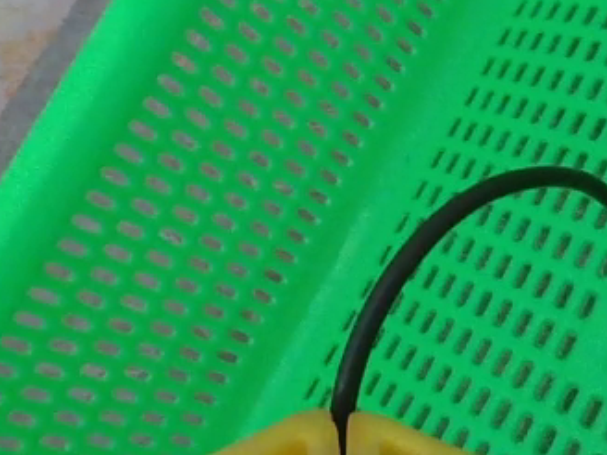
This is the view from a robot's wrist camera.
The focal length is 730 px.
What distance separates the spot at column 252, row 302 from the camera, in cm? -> 22.7cm
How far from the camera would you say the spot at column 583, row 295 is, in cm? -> 18.3cm
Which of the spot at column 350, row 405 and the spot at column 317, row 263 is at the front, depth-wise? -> The spot at column 350, row 405
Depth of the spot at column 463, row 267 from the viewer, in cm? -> 20.7cm
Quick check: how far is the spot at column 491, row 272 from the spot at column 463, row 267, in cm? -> 0.9cm
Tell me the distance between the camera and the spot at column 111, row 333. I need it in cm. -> 20.7cm
